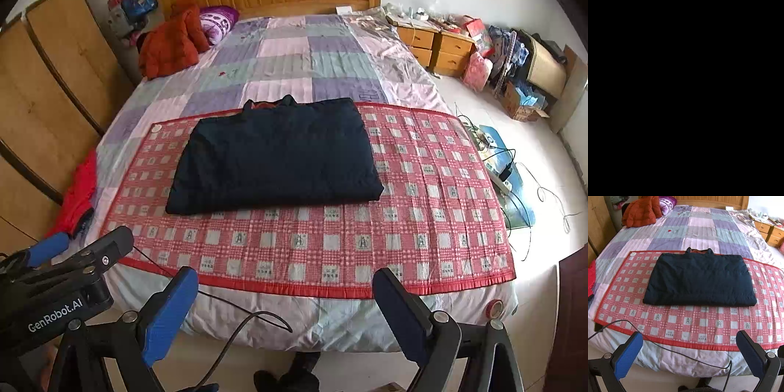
1. Estimate the distance from the camera to the spot at pixel (702, 301). Use inches.
approximately 18.2 in
2. Tell me the distance from the viewpoint to the spot at pixel (683, 374). Use inches.
approximately 12.7 in
3. how far away is the spot at pixel (684, 373) from the spot at pixel (683, 374)
Use inches.
approximately 0.3 in
4. Between the spot at pixel (644, 348) and the spot at pixel (684, 373), which is at greater depth?
the spot at pixel (644, 348)
5. Depth of the spot at pixel (738, 357) from the viewer in inches?
approximately 13.0 in
6. Estimate the distance that separates the spot at pixel (644, 348) and the spot at pixel (738, 357). Use inches.
approximately 17.8 in
